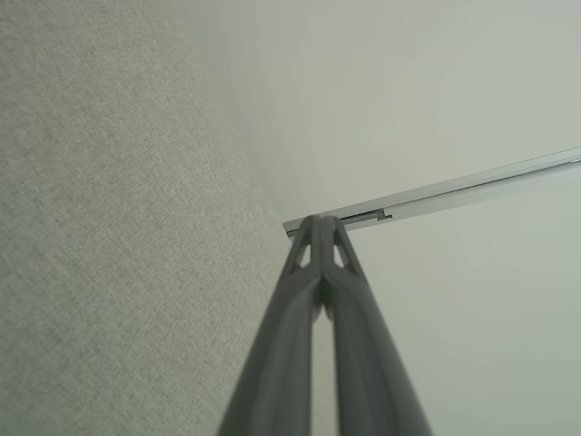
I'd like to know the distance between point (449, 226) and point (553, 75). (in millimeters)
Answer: ~369 mm.
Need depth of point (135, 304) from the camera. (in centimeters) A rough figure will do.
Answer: ~19 cm.
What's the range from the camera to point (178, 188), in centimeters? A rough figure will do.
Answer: ~25 cm.
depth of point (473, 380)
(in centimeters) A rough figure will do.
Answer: ~91 cm.
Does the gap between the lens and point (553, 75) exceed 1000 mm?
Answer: No.
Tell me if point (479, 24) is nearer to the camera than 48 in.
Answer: Yes.
